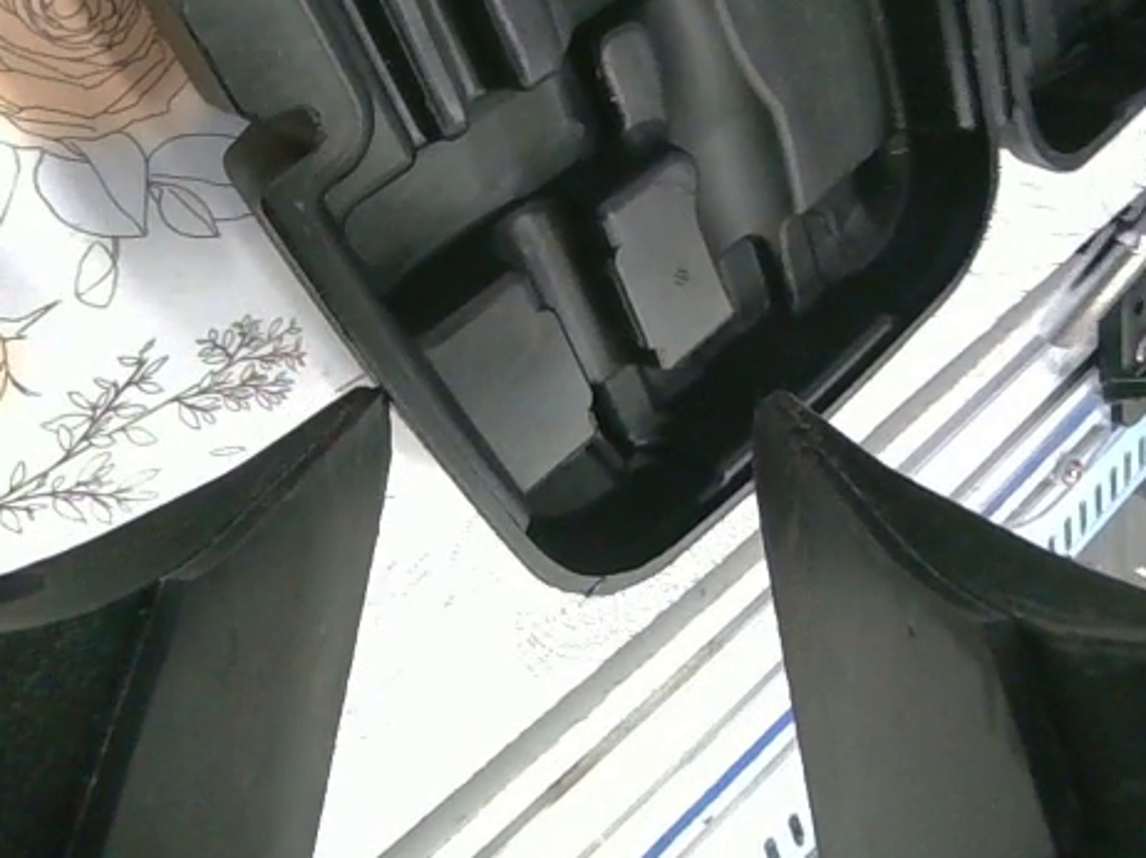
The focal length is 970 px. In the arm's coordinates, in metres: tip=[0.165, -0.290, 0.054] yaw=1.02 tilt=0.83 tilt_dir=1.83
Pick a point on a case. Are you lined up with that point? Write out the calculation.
Case: at (631, 11)
Spot straight below the gripper: (506, 371)
Gap right in the picture ≈ 0.031 m
Gap up in the picture ≈ 0.058 m
Picture right, in the arm's axes = (cos(yaw), sin(yaw)) = (cos(1.02), sin(1.02)) = (0.523, 0.852)
Picture up, in the arm's axes = (-sin(yaw), cos(yaw)) = (-0.852, 0.523)
Move = gap right · picture right + gap up · picture up = 0.031 · (0.523, 0.852) + 0.058 · (-0.852, 0.523) = (-0.033, 0.057) m
New position = tip + move = (0.165, -0.290) + (-0.033, 0.057) = (0.132, -0.233) m
Distance to move = √((-0.033)² + 0.057²) = 0.066 m
Lined up (within 0.02 m)? 0.066 ≥ 0.02, so no
